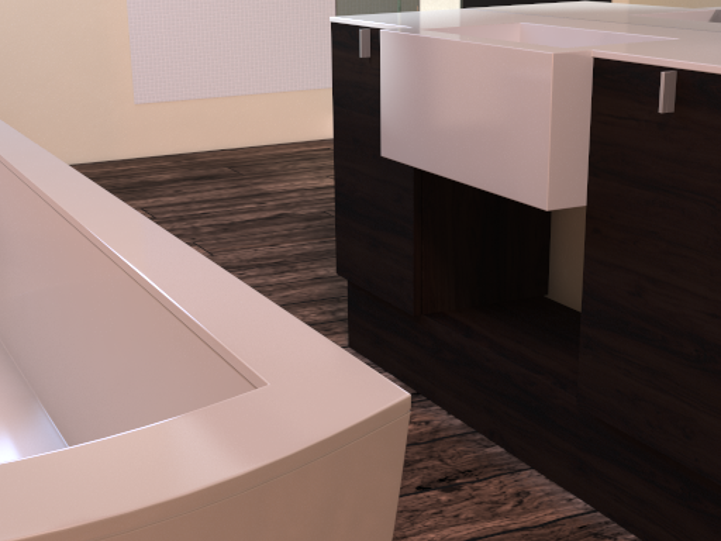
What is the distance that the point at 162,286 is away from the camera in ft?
4.85

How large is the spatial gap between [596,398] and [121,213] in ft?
3.04

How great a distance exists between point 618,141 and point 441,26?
694 millimetres

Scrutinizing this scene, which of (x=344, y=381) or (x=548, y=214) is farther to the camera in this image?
(x=548, y=214)

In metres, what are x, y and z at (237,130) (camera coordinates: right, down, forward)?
(-0.61, -0.70, 6.19)

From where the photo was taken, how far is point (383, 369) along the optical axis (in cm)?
310

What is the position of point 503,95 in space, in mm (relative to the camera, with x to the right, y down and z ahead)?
(250, -309, 2229)

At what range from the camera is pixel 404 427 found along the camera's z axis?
1.14 metres

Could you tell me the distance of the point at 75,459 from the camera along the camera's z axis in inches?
39.3

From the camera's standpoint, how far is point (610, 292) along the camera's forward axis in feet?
7.12

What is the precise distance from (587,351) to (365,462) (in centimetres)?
122

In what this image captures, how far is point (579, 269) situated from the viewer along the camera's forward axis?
290 cm

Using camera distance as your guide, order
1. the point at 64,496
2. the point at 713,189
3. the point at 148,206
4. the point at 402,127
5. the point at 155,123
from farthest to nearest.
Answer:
the point at 155,123, the point at 148,206, the point at 402,127, the point at 713,189, the point at 64,496

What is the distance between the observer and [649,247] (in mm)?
2055

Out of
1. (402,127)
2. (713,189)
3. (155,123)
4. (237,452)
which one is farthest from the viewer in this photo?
(155,123)

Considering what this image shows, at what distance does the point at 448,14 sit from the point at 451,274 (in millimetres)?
618

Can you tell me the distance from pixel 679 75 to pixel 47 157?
3.79ft

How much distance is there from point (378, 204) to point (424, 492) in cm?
76

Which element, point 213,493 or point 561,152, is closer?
point 213,493

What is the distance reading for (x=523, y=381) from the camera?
99.1 inches

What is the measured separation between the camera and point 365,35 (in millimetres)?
2826

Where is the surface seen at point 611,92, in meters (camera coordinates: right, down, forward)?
(0.41, -0.29, 2.09)

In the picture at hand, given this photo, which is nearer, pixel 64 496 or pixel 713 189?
pixel 64 496
